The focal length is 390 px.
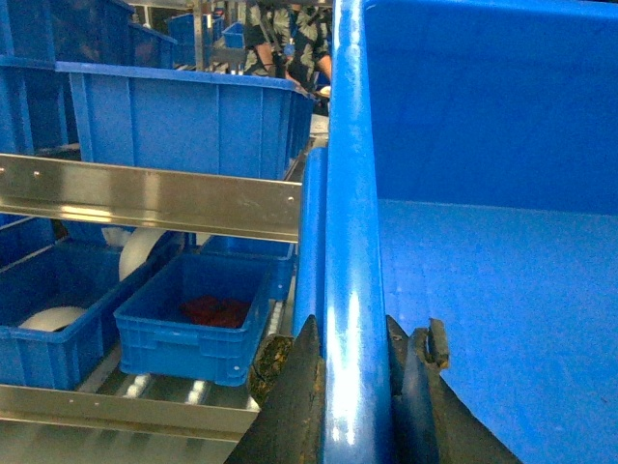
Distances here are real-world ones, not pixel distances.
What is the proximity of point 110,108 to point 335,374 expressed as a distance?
65.0 centimetres

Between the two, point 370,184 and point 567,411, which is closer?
point 370,184

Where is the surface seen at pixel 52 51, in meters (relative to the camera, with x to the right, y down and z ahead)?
(-0.473, -0.336, 0.692)

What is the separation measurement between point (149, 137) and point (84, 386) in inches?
23.34

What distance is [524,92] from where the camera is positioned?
0.770 ft

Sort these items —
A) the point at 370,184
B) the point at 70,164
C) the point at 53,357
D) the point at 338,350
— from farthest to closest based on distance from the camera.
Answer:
the point at 53,357
the point at 70,164
the point at 370,184
the point at 338,350

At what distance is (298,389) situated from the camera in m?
0.072

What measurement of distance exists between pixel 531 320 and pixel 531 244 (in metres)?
0.067

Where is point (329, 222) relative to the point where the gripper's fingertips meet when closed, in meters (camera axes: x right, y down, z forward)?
(-0.005, -0.028, 0.014)

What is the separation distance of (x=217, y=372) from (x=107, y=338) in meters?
0.279

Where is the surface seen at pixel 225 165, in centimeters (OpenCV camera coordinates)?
(-14.9, -12.0, 62.8)

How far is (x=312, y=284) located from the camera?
11.3 centimetres

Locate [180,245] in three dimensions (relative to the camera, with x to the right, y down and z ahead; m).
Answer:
(-0.382, 0.012, 1.078)

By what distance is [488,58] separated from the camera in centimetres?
21.7

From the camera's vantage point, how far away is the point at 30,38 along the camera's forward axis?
663mm

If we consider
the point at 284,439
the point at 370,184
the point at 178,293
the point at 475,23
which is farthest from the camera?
the point at 178,293

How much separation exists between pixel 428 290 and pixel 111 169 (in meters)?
0.522

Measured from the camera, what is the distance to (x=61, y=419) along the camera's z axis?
819 mm

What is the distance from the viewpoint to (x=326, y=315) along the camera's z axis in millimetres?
95

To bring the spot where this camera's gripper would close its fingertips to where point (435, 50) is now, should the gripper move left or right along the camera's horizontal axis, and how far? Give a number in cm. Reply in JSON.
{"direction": "right", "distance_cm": 5.5}

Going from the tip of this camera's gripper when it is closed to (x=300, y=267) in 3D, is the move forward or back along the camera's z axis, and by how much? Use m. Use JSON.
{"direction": "forward", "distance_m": 0.023}

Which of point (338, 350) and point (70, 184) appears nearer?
point (338, 350)

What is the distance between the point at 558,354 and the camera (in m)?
0.260

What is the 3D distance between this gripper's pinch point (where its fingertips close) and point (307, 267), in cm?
2.7

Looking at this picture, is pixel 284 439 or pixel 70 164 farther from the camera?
pixel 70 164

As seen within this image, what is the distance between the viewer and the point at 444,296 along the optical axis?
27.9 centimetres

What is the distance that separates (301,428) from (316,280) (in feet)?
0.170
